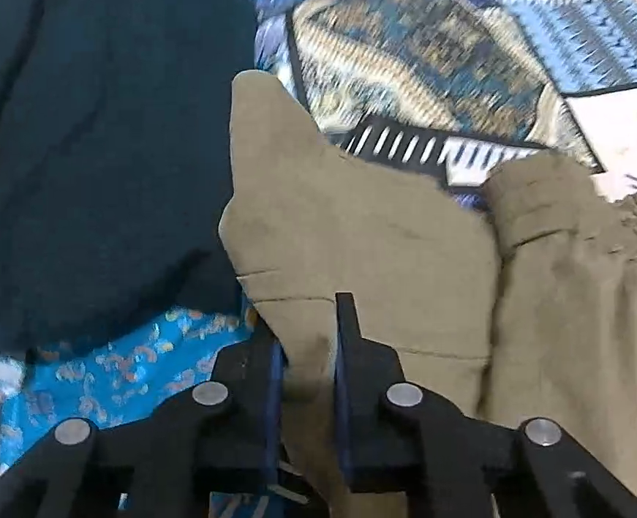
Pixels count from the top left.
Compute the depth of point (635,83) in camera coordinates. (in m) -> 0.317 metres
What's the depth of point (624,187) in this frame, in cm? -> 28.2 centimetres
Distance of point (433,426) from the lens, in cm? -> 7.2 centimetres
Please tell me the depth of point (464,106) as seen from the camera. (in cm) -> 24.2 centimetres
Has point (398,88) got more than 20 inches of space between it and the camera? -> no
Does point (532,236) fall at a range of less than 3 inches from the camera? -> no
